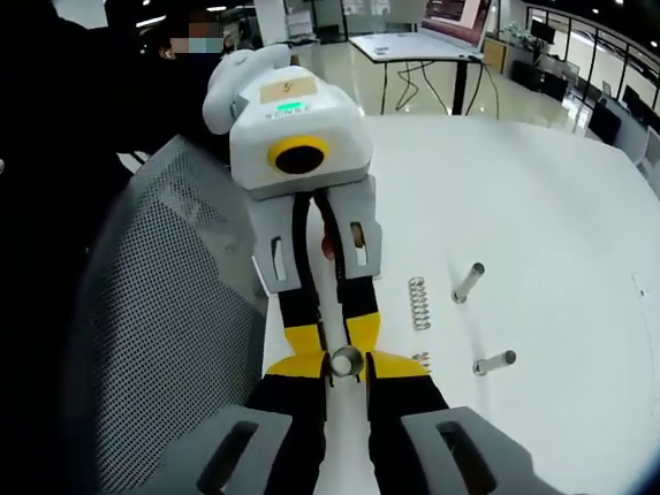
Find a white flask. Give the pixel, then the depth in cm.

white flask not visible

